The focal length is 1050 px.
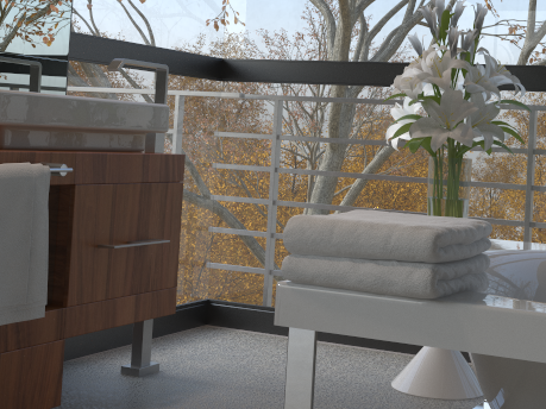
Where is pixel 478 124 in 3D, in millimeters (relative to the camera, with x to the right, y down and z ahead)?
(652, -253, 3302)

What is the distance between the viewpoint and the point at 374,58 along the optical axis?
59.4 feet

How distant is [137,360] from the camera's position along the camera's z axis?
11.4 ft

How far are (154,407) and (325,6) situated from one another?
1595 centimetres

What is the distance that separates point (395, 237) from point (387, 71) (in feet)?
7.07

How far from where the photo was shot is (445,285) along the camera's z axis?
190 cm

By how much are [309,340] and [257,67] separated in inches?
93.1

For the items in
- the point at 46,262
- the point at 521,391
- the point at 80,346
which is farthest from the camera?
the point at 80,346

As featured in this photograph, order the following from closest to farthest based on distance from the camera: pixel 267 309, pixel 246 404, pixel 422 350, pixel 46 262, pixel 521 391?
pixel 521 391 → pixel 46 262 → pixel 246 404 → pixel 422 350 → pixel 267 309

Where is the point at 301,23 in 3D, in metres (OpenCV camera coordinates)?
(0.18, -1.13, 6.52)

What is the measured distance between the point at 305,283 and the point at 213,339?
83.2 inches

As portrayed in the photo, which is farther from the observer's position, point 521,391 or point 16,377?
point 16,377

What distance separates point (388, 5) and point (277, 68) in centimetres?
223

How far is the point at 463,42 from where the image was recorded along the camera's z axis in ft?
10.9

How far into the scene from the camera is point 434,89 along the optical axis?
11.2ft

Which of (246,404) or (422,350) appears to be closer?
(246,404)

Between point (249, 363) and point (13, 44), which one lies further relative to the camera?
point (249, 363)

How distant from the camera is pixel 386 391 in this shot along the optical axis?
132 inches

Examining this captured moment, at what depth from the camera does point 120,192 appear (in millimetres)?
2970

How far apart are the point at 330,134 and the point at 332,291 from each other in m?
15.5

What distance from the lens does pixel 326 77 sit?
408 cm

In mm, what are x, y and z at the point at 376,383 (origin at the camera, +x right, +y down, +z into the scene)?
(337, 574, 3466)

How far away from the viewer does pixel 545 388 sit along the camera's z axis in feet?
6.73
